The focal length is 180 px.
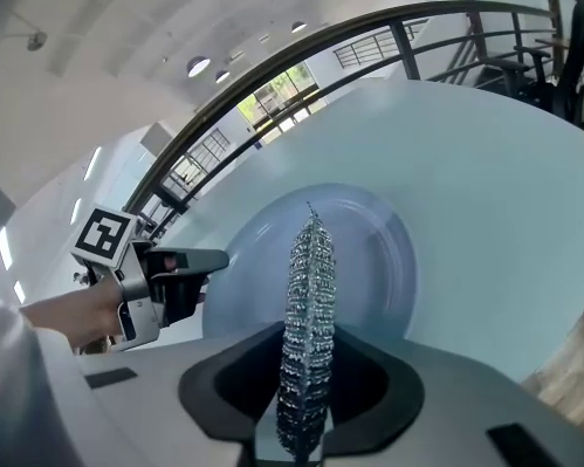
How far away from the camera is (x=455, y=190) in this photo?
154 millimetres

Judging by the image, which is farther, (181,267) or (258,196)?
(258,196)

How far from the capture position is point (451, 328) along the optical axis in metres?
0.098

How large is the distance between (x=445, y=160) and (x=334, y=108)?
493mm

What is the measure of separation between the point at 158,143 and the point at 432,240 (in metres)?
6.454

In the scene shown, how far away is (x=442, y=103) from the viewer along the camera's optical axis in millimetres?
247

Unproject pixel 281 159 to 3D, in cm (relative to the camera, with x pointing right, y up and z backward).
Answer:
(-3.1, 21.0, -48.3)

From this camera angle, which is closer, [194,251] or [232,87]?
[194,251]

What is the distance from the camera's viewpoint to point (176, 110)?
14.142ft

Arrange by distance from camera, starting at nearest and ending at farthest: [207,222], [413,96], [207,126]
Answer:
[413,96]
[207,222]
[207,126]

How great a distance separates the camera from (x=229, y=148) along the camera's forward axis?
643.1 cm

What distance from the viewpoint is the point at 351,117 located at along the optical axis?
411 mm

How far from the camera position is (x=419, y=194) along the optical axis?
181 millimetres

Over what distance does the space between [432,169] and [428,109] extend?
208mm

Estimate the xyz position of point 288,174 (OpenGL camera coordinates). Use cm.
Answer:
(-0.9, 13.6, -40.0)

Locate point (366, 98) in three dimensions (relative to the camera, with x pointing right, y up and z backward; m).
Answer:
(0.229, 0.425, -0.448)

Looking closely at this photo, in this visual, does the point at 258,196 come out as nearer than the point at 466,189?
No

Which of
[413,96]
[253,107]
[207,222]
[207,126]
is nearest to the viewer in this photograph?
[413,96]

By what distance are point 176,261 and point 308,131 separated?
20.12 inches

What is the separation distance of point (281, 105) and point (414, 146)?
8129 mm

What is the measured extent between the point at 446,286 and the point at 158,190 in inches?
44.29

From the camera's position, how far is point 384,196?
0.694 ft

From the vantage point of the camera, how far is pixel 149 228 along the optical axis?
2.383 m
